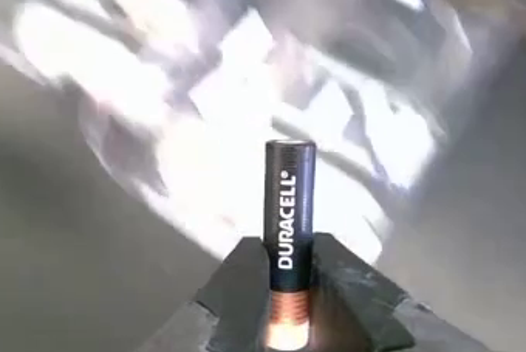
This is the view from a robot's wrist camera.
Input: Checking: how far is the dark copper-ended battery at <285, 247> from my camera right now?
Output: Approximately 10.2 centimetres.
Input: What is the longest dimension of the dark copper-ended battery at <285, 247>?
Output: Roughly 4.3 centimetres at its longest.
